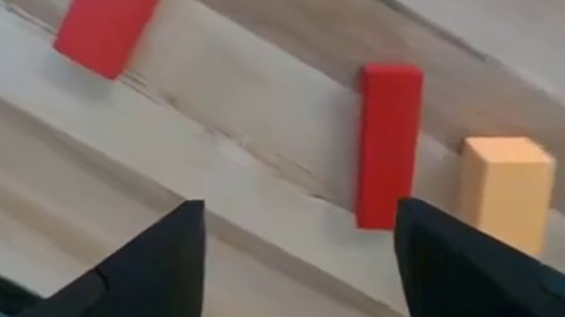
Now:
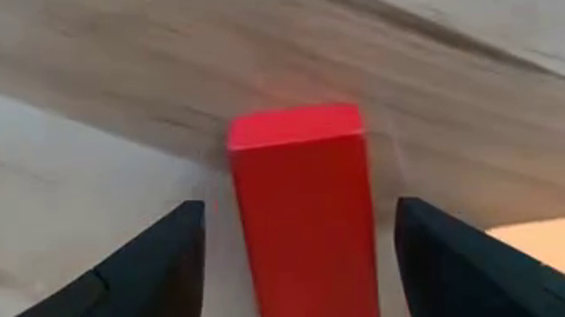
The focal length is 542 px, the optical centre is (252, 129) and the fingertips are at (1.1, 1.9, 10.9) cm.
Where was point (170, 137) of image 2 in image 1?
[332, 69]
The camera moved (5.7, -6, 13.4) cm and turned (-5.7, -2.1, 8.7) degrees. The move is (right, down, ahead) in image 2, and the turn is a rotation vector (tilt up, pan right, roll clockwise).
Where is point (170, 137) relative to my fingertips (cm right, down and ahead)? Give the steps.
Same point in image 1: (332, 69)
Lens distortion: small
With the camera's turn undone = (332, 69) rotated by (5.7, 2.1, -8.7) degrees = (340, 0)
Shift in x = 340 - 170 = 170 px
Pixels from centre = 340 - 252 = 88 px
Depth = (focal length * move right - pixels from centre * move ahead) / shift = (542 * 5.7 - 88 * 13.4) / 170 = (3089.4 - 1179.2) / 170 = 1910.2 / 170 = 11.2 cm
Right of the camera = (x - centre x) * depth / focal length = (170 - 252) * 11.2 / 542 = -1.7 cm
Down from the camera = (y - centre y) * depth / focal length = (137 - 129) * 11.2 / 542 = 0.2 cm
Offset = (right, down, depth) - fingertips = (-1.7, 0.2, 11.2) - (1.1, 1.9, 10.9) = (-2.8, -1.7, 0.3) cm
Between the fingers? maybe
